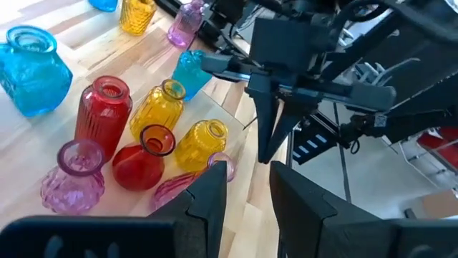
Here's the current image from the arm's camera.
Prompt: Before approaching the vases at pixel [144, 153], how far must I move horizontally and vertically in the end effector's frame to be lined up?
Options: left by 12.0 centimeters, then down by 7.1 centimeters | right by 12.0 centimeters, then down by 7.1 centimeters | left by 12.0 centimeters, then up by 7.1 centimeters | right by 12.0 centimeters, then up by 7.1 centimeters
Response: left by 12.0 centimeters, then down by 7.1 centimeters

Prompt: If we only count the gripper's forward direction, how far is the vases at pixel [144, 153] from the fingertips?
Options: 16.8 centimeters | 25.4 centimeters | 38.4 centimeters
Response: 16.8 centimeters

